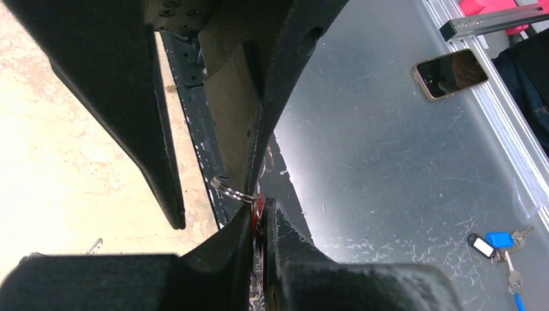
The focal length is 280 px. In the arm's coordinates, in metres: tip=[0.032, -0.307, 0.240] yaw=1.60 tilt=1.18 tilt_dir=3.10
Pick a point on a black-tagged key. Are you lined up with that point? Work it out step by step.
Black-tagged key: at (477, 242)
Going straight down, the gripper lands at: (263, 203)
Offset right in the image ≈ 0.362 m
Offset up in the image ≈ -0.012 m
Image right, in the arm's axes = (cos(yaw), sin(yaw)) = (cos(1.60), sin(1.60)) = (-0.029, 1.000)
Image up, in the arm's axes = (-sin(yaw), cos(yaw)) = (-1.000, -0.029)
Move = offset right · image right + offset up · image up = 0.362 · (-0.029, 1.000) + (-0.012) · (-1.000, -0.029) = (0.002, 0.362) m
New position = tip + move = (0.032, -0.307) + (0.002, 0.362) = (0.034, 0.055) m
Distance to move = √(0.002² + 0.362²) = 0.362 m
Lined up (within 0.02 m)? 0.362 ≥ 0.02, so no
